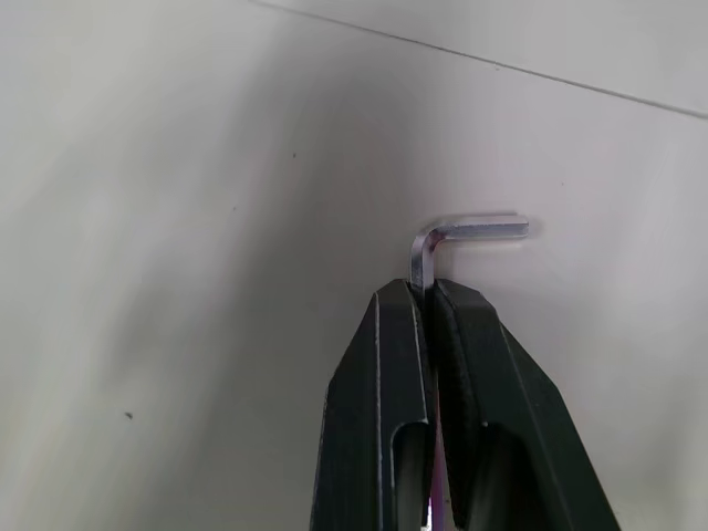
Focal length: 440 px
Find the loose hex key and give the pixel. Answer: <487, 228>
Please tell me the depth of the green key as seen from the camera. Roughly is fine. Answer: This photo doesn't show any green key.
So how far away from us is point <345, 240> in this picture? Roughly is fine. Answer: roughly 4 inches
